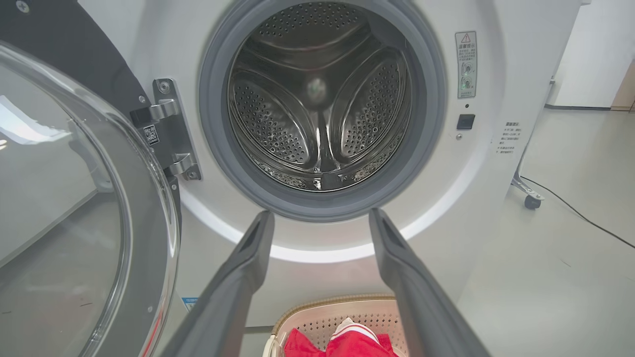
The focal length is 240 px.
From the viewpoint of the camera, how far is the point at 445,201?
374mm

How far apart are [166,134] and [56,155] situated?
13.8 centimetres

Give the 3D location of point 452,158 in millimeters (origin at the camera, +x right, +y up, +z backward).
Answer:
(194, 50, -348)

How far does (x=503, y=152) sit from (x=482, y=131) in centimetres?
4.3

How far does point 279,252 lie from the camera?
16.07 inches

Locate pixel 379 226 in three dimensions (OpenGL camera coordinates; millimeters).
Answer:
(23, -13, -91)

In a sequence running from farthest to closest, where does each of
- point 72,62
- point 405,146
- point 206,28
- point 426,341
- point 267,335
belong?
1. point 267,335
2. point 405,146
3. point 206,28
4. point 72,62
5. point 426,341

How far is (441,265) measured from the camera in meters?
0.436

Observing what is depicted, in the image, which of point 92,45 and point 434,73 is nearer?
point 92,45

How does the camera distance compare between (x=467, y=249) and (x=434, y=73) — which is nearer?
(x=434, y=73)

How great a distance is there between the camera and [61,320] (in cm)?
16.3

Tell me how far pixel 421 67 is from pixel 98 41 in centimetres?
32.6

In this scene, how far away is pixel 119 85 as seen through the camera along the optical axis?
220 mm

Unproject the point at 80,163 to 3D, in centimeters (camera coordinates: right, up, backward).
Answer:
(-17.5, 2.2, -17.1)

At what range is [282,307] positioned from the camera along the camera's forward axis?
470mm

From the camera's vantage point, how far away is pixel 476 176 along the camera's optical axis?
0.345 metres

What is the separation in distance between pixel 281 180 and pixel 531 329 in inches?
25.21

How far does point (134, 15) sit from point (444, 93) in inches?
14.23

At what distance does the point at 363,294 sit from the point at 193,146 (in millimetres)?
386

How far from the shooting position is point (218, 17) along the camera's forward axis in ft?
0.839

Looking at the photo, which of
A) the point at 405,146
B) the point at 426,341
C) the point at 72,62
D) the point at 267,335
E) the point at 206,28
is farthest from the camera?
the point at 267,335

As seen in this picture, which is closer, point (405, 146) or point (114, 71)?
point (114, 71)

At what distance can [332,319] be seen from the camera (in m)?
0.442
